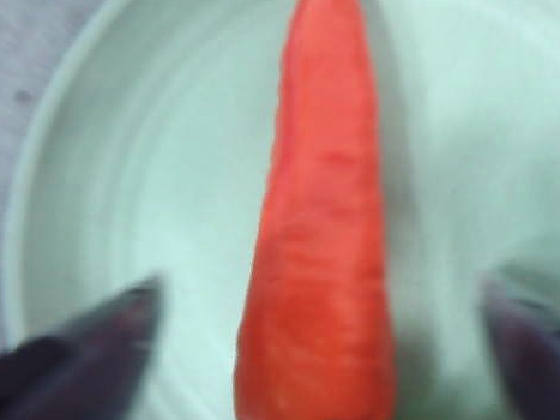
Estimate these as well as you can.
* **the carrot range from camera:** 124 millimetres.
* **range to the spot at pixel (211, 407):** 165 millimetres.
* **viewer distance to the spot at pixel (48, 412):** 91 millimetres.
